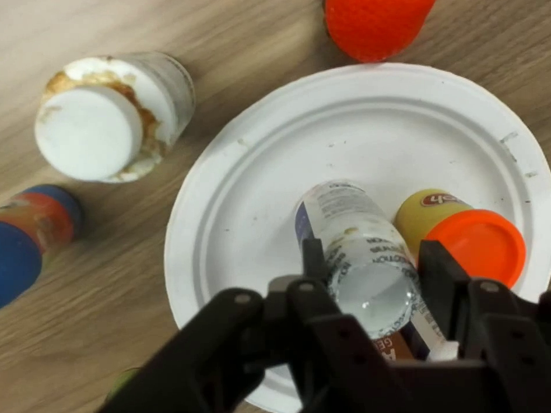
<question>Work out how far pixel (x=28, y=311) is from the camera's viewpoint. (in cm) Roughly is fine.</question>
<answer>25 centimeters</answer>
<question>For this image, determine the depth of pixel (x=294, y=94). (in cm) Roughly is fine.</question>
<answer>20 centimeters</answer>
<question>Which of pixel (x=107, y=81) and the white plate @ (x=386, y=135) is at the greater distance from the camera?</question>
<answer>The white plate @ (x=386, y=135)</answer>
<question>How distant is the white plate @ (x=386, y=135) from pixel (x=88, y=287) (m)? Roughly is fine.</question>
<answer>0.19 meters</answer>
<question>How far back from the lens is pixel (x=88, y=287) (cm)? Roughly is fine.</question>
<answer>25 centimeters</answer>
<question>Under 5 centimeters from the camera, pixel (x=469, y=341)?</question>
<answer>No</answer>
